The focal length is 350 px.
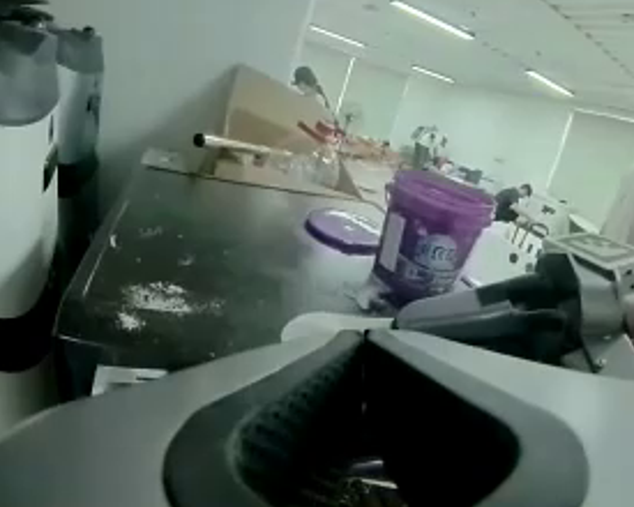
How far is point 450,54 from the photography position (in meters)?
4.578

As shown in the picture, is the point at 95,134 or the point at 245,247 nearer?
the point at 245,247

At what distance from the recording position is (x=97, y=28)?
1.151 m

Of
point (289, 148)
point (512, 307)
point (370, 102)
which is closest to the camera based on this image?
point (512, 307)

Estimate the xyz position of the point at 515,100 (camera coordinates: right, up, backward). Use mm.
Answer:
(3161, 2329, -4619)

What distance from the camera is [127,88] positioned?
1.333 metres

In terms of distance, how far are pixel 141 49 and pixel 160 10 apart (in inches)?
7.39

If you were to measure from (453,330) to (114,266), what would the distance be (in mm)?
361

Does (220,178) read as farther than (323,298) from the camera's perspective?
Yes

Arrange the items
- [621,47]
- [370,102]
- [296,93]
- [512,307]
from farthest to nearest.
[370,102]
[621,47]
[296,93]
[512,307]

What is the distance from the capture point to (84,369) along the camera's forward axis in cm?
30.4

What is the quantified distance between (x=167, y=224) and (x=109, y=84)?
1.230 m

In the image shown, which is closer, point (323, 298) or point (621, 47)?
point (323, 298)

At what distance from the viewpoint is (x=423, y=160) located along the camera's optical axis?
18.288 ft

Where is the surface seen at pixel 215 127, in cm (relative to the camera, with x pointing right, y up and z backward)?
(-49.5, 57.9, -156.9)

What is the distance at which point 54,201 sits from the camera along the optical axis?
62.7 centimetres

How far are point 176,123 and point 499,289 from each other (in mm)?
1611

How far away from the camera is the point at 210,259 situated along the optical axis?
46.8cm

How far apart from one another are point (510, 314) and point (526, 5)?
3631mm

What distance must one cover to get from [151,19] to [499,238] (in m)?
3.179

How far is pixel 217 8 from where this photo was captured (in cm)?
127.3

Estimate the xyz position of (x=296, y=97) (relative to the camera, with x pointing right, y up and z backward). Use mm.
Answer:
(-114, 750, -1584)

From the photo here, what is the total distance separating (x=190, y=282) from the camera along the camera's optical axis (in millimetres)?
410
